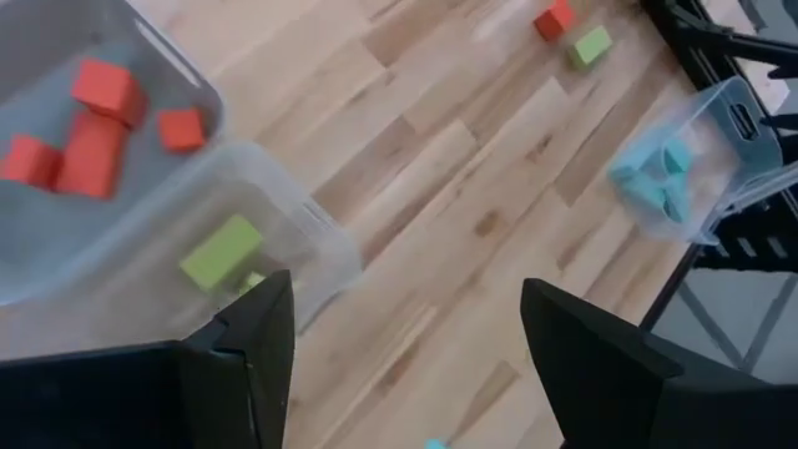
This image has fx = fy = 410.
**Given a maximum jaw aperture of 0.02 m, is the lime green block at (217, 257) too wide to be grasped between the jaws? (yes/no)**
yes

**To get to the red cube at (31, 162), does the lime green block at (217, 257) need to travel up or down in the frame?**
up

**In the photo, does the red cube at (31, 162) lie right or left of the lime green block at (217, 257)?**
left

